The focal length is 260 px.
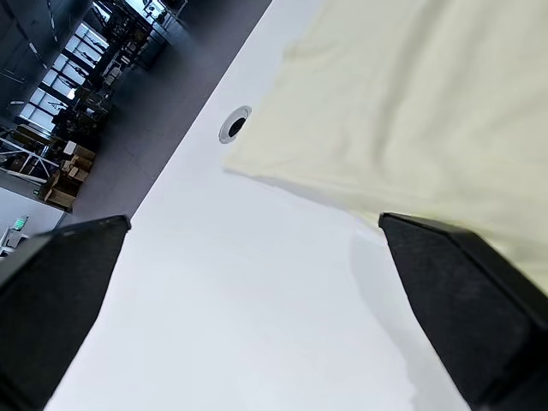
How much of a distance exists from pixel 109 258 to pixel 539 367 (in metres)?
0.109

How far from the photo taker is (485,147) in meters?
0.136

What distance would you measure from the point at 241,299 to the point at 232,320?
17 millimetres

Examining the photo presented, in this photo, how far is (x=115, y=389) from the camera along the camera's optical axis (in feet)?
0.833

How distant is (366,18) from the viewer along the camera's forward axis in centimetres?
27.3

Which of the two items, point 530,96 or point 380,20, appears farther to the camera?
point 380,20

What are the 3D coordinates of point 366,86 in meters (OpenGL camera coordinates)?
(0.082, 0.114, -0.225)

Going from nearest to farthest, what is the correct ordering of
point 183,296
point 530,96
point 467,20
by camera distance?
point 530,96 < point 467,20 < point 183,296

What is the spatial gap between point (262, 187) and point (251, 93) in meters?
0.191

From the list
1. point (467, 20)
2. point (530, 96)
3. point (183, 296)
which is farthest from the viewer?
point (183, 296)

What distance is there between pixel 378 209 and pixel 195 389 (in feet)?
0.606

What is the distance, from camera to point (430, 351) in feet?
0.368

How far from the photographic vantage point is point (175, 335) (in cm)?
23.5

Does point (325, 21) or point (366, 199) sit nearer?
point (366, 199)

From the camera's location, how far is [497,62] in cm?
15.6

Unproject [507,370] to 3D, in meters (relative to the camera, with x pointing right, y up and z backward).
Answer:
(0.043, -0.028, -0.046)

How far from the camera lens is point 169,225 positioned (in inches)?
13.51

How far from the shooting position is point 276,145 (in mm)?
274

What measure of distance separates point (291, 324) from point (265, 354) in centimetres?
2.7

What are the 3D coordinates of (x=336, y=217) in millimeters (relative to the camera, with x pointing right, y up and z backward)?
(45, 0, -182)

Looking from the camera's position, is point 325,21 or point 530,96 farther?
point 325,21

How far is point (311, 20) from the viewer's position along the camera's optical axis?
1.181ft

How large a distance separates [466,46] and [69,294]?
25.4cm
